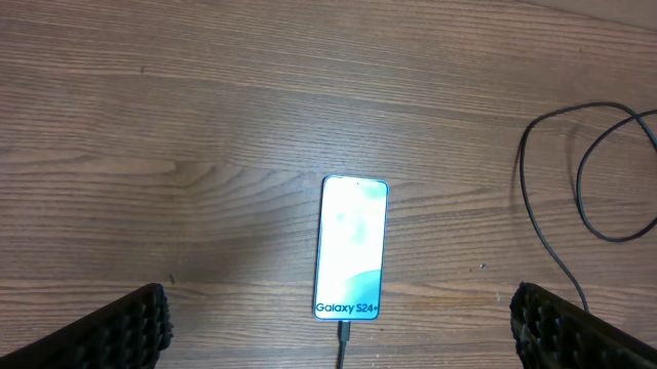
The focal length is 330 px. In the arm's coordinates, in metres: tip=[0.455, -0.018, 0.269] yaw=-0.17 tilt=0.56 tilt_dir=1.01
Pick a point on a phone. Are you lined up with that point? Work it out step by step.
Phone: at (354, 196)
Where the gripper would land: (269, 230)
Gap right in the picture ≈ 0.093 m
Gap up in the picture ≈ 0.038 m
Picture right, in the arm's axes = (cos(yaw), sin(yaw)) = (cos(-0.17), sin(-0.17)) = (0.986, -0.169)
Picture up, in the arm's axes = (-sin(yaw), cos(yaw)) = (0.169, 0.986)
Move = gap right × picture right + gap up × picture up = 0.093 × (0.986, -0.169) + 0.038 × (0.169, 0.986) = (0.098, 0.022) m
Target = tip + move = (0.455, -0.018) + (0.098, 0.022) = (0.553, 0.004) m
Length of the move = √(0.098² + 0.022²) = 0.100 m
Lined up (within 0.02 m)? 0.100 ≥ 0.02, so no
